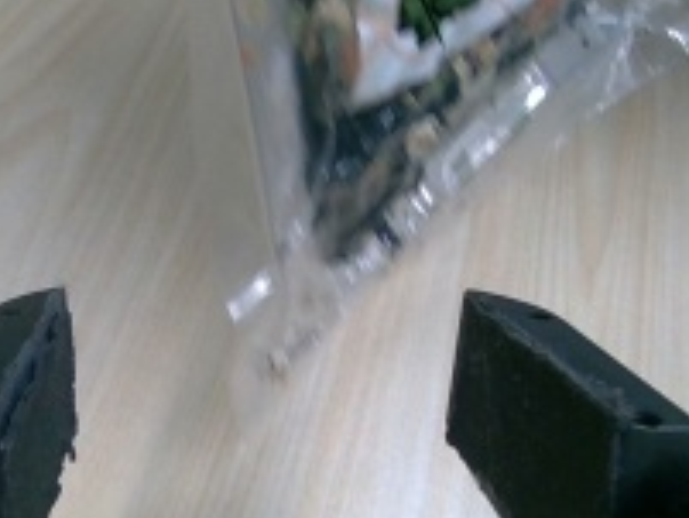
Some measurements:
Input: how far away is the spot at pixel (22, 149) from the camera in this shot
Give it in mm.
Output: 207 mm or so.
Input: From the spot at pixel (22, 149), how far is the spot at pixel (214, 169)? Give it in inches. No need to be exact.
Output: ~2 in
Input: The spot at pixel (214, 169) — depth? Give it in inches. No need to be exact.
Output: Close to 9 in.
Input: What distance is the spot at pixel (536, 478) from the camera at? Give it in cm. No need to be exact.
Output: The camera is 9 cm from the spot at pixel (536, 478).
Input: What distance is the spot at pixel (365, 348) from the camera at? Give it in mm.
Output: About 202 mm from the camera.
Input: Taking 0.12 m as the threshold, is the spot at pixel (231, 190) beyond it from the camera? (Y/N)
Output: Y
